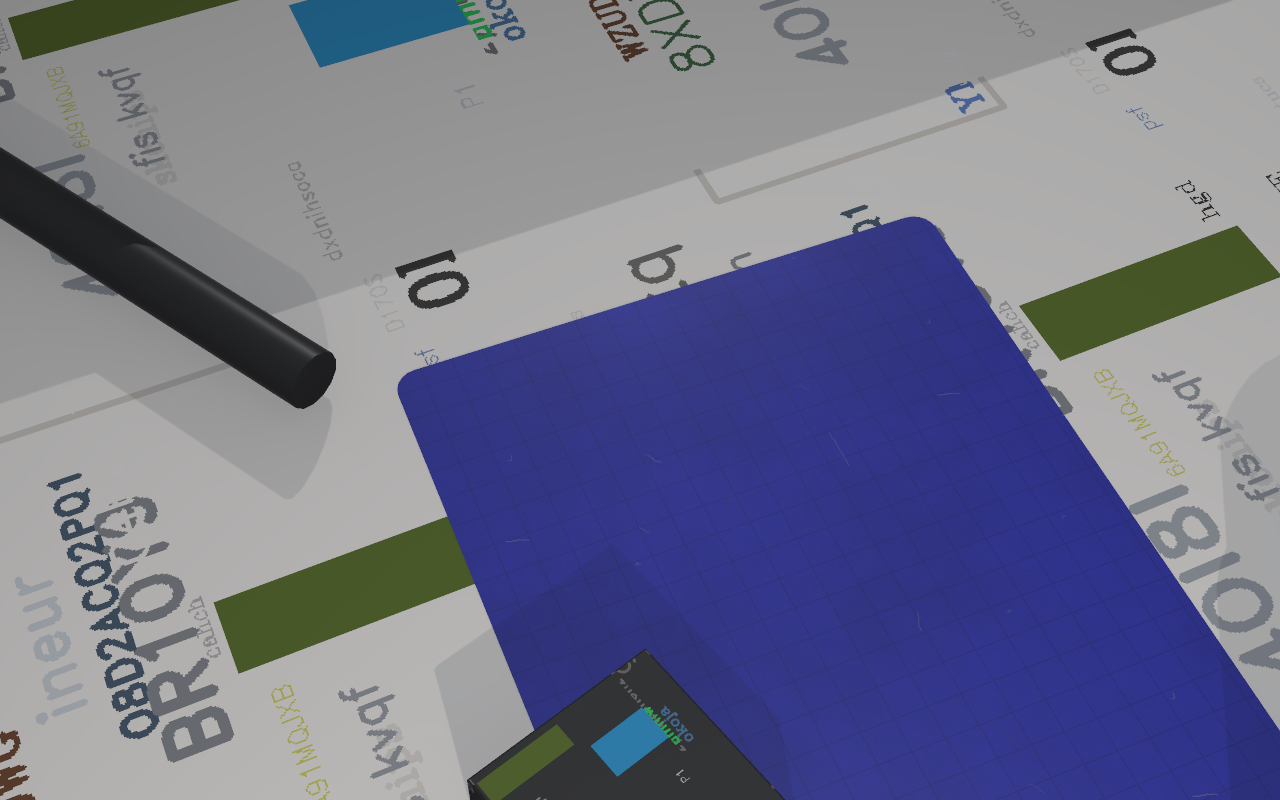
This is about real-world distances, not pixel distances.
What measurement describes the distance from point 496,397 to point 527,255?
74mm

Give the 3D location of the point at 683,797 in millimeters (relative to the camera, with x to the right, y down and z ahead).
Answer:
(14, 125, 536)

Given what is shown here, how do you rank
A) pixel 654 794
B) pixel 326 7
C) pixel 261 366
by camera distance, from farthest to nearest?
pixel 326 7
pixel 261 366
pixel 654 794

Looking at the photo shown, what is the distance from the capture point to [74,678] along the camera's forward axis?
588mm

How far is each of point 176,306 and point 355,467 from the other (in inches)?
3.79

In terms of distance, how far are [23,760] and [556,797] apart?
0.184 metres

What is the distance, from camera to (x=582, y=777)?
1.770 feet

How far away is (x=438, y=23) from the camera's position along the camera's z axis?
78.7 cm

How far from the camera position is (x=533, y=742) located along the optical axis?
54.6cm

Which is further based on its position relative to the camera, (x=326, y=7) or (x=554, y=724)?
(x=326, y=7)

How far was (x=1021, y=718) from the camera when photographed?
58.4 cm

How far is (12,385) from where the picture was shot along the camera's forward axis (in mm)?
662

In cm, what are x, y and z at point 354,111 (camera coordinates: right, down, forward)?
(-12.6, -12.8, 75.2)

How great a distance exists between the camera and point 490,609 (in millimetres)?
606

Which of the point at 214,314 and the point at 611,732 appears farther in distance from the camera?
the point at 214,314

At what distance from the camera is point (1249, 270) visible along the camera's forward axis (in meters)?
0.705

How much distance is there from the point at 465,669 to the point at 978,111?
349 mm

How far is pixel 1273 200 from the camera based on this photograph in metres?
0.728

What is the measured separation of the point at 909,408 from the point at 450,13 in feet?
0.972

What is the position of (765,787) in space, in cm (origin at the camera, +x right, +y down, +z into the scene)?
(4.0, 12.3, 53.8)

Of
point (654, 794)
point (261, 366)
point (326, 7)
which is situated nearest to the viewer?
point (654, 794)

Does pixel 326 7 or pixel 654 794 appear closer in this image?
pixel 654 794

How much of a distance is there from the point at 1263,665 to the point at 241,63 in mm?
499
